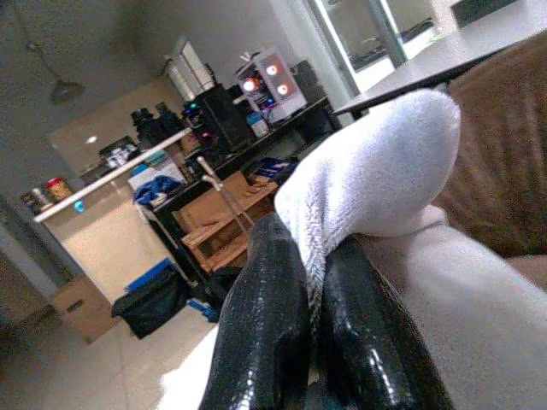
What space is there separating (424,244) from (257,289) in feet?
0.224

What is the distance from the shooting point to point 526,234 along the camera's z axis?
60.1 centimetres

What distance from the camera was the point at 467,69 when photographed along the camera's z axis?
2.524 ft

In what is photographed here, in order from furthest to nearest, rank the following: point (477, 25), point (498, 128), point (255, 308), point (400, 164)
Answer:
point (477, 25), point (498, 128), point (400, 164), point (255, 308)

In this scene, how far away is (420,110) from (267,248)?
0.049 meters

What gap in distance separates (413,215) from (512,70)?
0.645 m

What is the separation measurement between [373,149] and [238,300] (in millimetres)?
46

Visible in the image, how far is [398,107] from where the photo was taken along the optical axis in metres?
0.089

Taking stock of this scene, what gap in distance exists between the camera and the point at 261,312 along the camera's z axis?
60mm

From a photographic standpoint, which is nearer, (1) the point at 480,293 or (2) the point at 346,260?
(2) the point at 346,260

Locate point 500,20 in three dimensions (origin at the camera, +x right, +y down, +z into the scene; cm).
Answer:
(63.2, -50.9, 96.9)

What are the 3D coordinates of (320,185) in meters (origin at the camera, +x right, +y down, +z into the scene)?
(0.010, -0.004, 0.079)

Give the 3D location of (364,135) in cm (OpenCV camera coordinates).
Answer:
(2.1, -1.6, 8.2)

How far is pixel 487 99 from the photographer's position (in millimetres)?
608

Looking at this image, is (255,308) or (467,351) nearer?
(255,308)

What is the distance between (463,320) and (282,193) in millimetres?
62

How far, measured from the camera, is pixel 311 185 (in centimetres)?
7.9

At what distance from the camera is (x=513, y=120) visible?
57.6 cm

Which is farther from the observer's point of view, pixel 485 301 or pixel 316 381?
pixel 485 301

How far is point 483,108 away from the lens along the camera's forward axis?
0.613 meters

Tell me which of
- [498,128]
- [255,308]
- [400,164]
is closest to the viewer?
[255,308]

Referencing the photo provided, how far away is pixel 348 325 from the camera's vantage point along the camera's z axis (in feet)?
0.198

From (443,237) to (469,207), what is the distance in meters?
0.605
